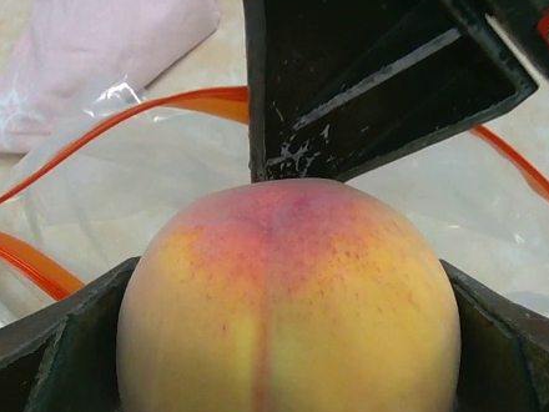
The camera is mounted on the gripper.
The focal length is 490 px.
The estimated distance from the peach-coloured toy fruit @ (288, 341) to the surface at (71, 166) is 34.4 cm.
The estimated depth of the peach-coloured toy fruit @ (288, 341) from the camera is 8.5 cm.
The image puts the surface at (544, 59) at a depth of 8.5 cm.
